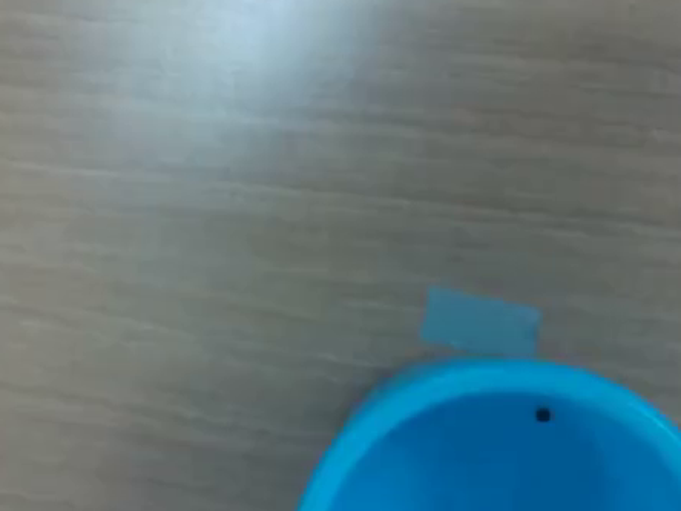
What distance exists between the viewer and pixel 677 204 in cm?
28.5

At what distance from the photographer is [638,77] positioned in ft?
0.93

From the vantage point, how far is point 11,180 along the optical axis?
280 mm

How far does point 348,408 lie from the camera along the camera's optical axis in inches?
11.18

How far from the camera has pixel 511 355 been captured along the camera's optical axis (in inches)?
11.18

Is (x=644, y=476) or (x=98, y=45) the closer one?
(x=644, y=476)

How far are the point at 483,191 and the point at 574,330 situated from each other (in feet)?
0.16

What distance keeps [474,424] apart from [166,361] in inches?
3.72

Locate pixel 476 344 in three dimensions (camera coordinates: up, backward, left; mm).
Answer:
(-27, -284, -41)

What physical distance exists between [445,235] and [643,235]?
2.26 inches

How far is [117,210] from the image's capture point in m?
0.28

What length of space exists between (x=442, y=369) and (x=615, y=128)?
10.7 cm

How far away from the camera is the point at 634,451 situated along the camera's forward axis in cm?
23.1

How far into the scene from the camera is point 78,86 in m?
0.28

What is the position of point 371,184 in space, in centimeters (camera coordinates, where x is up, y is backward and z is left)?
(2.1, -28.3, -0.9)

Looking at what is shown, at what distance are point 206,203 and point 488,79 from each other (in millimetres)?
91

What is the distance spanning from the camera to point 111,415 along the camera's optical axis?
283mm

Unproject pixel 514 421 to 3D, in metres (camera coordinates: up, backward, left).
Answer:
(-0.049, -0.277, -0.051)

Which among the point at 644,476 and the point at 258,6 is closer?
the point at 644,476

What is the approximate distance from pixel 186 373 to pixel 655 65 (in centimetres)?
16.5
